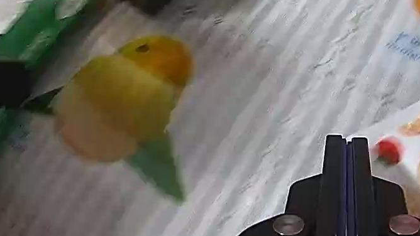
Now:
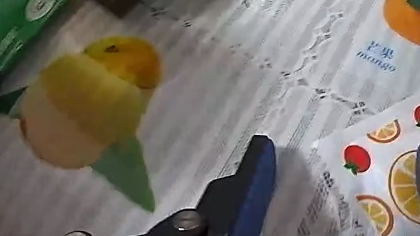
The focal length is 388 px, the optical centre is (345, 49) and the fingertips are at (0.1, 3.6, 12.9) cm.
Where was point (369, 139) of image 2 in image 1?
[401, 131]
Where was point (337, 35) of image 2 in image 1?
[366, 27]
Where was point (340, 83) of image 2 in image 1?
[369, 74]
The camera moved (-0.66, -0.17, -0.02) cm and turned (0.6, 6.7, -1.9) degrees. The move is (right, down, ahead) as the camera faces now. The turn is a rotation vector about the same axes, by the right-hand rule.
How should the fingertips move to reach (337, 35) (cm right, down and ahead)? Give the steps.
In image 1: (366, 27)
Lens distortion: small
With the camera's turn undone = (366, 27) rotated by (-0.6, -6.7, 1.9) degrees = (321, 31)
Parallax in x = 321 - 337 = -16 px
Pixels from centre = 321 - 345 = -24 px
Depth = (focal length * move right - pixels from centre * move ahead) / parallax = (388 * (-0.66) - (-24) * (-0.02)) / (-16) = (-256.08 - 0.48) / (-16) = -256.56 / (-16) = 16.0 cm
Right of the camera = (x - centre x) * depth / focal length = (337 - 345) * 16.0 / 388 = -0.3 cm
Down from the camera = (y - centre y) * depth / focal length = (35 - 49) * 16.0 / 388 = -0.6 cm
From the fingertips = (right, down, depth) - fingertips = (-0.3, -0.6, 16.0) - (0.1, 3.6, 12.9) = (-0.4, -4.2, 3.1) cm
Is that point where the fingertips would close? no
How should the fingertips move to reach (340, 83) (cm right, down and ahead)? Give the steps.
In image 1: (369, 74)
Lens distortion: small
With the camera's turn undone = (369, 74) rotated by (-0.6, -6.7, 1.9) degrees = (323, 78)
Parallax in x = 323 - 340 = -17 px
Pixels from centre = 323 - 345 = -22 px
Depth = (focal length * move right - pixels from centre * move ahead) / parallax = (388 * (-0.66) - (-22) * (-0.02)) / (-17) = (-256.08 - 0.44) / (-17) = -256.52 / (-17) = 15.1 cm
Right of the camera = (x - centre x) * depth / focal length = (340 - 345) * 15.1 / 388 = -0.2 cm
Down from the camera = (y - centre y) * depth / focal length = (83 - 49) * 15.1 / 388 = 1.3 cm
From the fingertips = (right, down, depth) - fingertips = (-0.2, 1.3, 15.1) - (0.1, 3.6, 12.9) = (-0.3, -2.3, 2.2) cm
Is that point where the fingertips would close? no
